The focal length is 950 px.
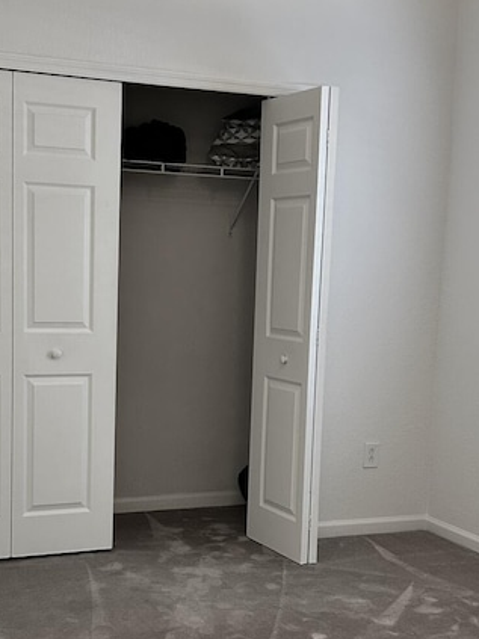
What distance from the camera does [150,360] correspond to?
16.3ft

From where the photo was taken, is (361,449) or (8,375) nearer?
(8,375)

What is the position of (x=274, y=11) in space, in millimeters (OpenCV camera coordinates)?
(149, -1381, 4436)

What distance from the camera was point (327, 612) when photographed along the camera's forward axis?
3615 mm

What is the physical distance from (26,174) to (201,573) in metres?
1.84

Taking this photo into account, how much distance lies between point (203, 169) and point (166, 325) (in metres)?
0.82

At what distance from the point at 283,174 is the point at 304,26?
28.4 inches

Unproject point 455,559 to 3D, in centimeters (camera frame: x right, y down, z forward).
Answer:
(99, 111, 439)

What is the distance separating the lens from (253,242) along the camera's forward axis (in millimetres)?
5208

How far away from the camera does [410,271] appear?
4809 mm

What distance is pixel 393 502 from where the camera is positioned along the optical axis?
15.8 feet

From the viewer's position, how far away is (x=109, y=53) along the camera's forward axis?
4.10m

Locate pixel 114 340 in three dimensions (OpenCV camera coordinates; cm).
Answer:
(-56, 10, 420)

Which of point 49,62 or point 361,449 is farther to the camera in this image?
point 361,449

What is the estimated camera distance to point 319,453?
13.6ft

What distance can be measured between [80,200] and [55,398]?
0.86 meters

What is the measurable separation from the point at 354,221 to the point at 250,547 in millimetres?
1633

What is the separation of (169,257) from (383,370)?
48.7 inches

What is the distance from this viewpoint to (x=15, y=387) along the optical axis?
401 centimetres

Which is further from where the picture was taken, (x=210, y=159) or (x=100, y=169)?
(x=210, y=159)

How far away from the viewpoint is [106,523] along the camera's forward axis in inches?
167
